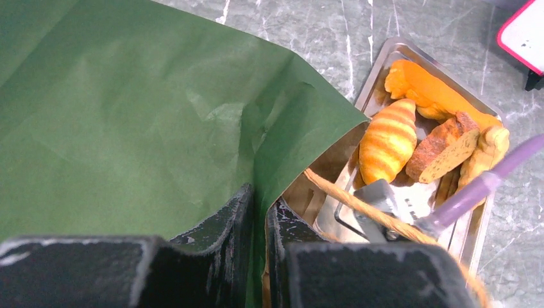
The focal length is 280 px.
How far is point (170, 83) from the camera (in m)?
0.278
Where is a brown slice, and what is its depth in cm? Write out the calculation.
Pixel: (446, 147)
Endpoints: (413, 178), (474, 121)
Size in pixels = √((474 − 413)² + (178 − 121)²) = 83 px
True size ≈ 10.5 cm
Depth = focal length × true size / size in pixels = 280 × 10.5 / 83 = 35.4 cm
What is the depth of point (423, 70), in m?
0.395
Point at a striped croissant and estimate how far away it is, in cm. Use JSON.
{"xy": [390, 139], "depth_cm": 33.9}
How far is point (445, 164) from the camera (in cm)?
36.8
